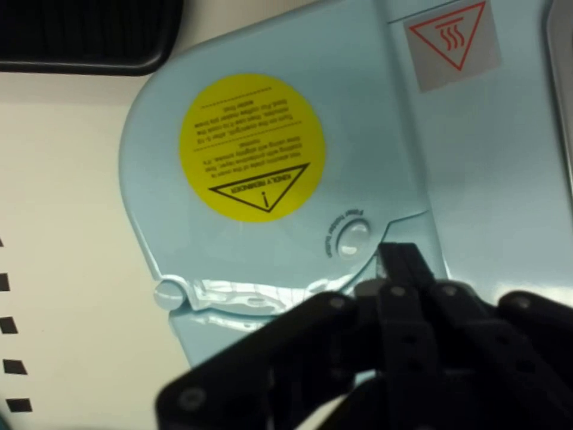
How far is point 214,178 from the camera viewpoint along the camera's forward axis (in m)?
0.20

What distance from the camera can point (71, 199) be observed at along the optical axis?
0.44 m

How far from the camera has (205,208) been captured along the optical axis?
20.2 cm

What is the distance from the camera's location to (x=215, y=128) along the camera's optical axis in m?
0.19

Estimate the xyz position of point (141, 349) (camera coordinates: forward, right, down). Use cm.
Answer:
(47.5, -15.2, 14.3)

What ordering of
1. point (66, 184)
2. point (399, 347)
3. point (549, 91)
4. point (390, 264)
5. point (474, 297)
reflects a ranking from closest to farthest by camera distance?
point (399, 347) → point (474, 297) → point (390, 264) → point (549, 91) → point (66, 184)

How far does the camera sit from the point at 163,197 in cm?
20.4

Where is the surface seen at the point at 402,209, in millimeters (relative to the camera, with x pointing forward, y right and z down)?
(192, 52, -2)

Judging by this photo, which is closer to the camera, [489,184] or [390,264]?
[390,264]

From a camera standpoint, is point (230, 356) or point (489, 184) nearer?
point (230, 356)

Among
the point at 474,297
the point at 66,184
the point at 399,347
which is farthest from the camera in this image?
the point at 66,184

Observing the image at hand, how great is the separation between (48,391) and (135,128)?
43.4 cm

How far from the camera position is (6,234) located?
0.46m

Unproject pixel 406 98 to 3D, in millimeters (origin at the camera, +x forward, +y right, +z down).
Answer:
(182, 51, -49)

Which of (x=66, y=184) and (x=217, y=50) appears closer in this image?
(x=217, y=50)

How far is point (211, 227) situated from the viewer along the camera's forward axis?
0.670 feet

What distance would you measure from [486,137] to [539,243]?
0.187 feet

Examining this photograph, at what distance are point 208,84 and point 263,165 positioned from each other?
0.134 feet

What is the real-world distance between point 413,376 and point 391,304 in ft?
0.12

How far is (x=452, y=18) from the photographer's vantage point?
0.568ft

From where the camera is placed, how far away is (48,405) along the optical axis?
511 mm

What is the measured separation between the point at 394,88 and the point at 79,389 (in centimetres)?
48.7

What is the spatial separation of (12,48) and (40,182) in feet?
0.40
